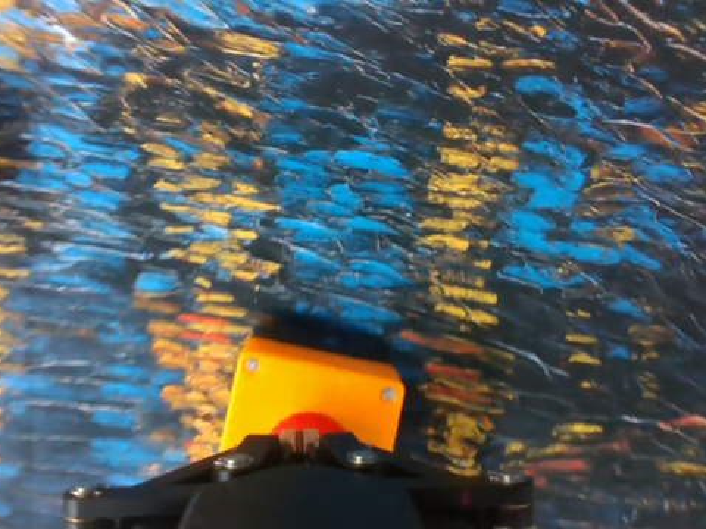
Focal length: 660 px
Query: If I drew a straight line from the point at x=611, y=174 to the point at x=565, y=291, how long would it be (inches)?
Result: 2.7 inches.
Query: What distance is there between the point at x=434, y=78 and the point at x=465, y=307 (inches)?
Result: 4.9 inches.
Query: How far does the camera sit from the point at x=465, y=307 (inches)?
Result: 14.6 inches.
Query: is the point at x=434, y=78 further away than 30 inches from cam
(yes/no)
Result: No.
Query: the depth at the point at x=565, y=291 (inches)?
Result: 14.8 inches.
Query: I'd like to know the distance between the point at x=324, y=103 and the point at x=122, y=319. Measure in inches.
Result: 6.3 inches.
